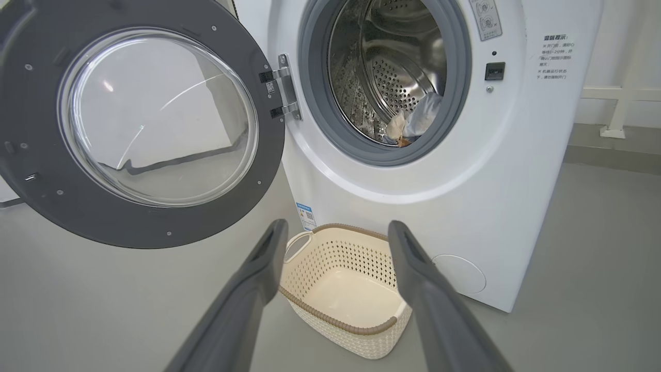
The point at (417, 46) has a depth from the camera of 0.647 metres.
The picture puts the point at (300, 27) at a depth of 0.460 metres.
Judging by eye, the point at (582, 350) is 0.398 metres from the camera.
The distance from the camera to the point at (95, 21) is 0.325 metres.
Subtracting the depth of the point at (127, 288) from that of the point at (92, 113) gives -0.406 metres.
